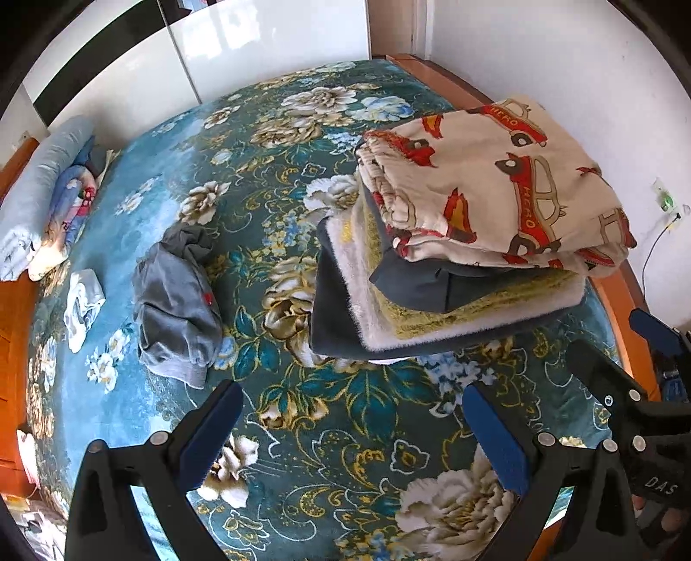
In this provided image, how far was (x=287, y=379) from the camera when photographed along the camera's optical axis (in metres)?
0.38

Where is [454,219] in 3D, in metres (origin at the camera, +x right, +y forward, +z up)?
(0.064, 0.148, 0.051)

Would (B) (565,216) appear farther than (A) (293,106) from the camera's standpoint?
No

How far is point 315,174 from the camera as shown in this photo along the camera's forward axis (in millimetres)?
541

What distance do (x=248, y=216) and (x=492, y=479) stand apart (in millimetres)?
651

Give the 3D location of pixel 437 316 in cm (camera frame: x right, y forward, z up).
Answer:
(7.4, 21.6, -1.1)

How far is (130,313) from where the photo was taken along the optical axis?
0.46m

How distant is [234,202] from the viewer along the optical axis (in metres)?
0.54

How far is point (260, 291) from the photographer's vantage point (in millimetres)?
438

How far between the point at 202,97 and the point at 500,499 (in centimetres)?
199.9

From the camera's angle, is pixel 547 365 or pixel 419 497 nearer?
pixel 419 497

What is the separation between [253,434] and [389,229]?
34.9 centimetres

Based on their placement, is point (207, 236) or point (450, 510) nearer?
point (450, 510)

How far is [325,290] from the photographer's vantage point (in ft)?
1.04

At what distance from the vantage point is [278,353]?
1.293 ft

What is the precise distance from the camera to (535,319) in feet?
0.92

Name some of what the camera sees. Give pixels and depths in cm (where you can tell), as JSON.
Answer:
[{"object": "small white garment", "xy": [84, 306]}, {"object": "crumpled grey garment", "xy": [177, 306], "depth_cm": 38.0}, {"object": "floral bedspread", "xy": [268, 143], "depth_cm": 62.2}]

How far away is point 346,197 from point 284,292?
0.757ft
